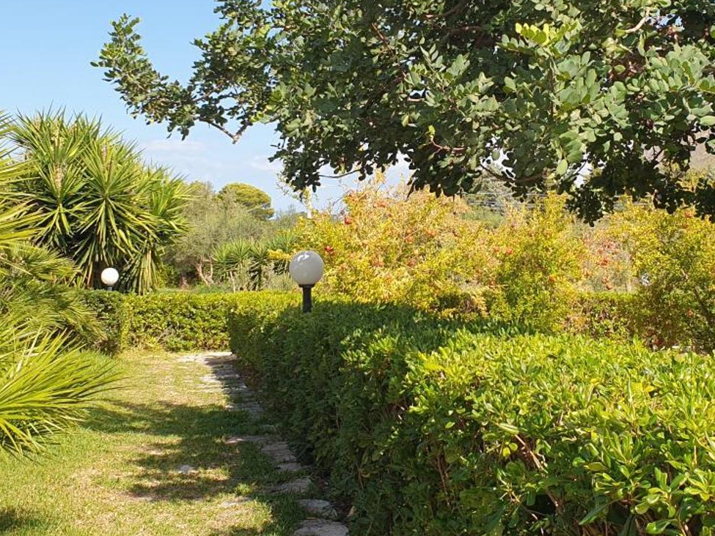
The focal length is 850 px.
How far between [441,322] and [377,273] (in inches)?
235

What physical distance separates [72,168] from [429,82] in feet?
44.5

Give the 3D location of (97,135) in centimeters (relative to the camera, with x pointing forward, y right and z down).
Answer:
(1671, -505, -261)

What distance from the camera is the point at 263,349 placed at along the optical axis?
11.4m

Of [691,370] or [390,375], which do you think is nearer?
[691,370]

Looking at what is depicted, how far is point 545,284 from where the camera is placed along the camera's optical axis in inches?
470

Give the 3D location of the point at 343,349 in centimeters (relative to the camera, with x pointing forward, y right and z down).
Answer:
(630, -9, 58)

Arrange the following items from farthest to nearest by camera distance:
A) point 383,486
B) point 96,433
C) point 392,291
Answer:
point 392,291 → point 96,433 → point 383,486

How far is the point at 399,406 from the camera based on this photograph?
483cm

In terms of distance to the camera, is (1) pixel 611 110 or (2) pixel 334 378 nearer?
(1) pixel 611 110

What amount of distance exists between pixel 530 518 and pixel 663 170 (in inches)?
174

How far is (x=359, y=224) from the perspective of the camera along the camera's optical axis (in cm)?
1294

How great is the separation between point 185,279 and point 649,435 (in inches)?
1101

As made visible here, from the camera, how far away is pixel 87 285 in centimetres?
1768

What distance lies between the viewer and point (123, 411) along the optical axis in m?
11.2

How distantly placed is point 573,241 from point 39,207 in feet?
31.5

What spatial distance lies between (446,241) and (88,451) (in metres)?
6.07

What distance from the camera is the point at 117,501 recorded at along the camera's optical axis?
702cm

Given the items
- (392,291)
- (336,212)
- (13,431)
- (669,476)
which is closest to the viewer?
(669,476)

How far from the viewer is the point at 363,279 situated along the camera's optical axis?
12418mm

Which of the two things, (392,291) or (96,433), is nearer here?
(96,433)

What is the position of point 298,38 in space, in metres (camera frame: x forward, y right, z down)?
(7.39, -0.52, -2.04)

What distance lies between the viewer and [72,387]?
182 inches
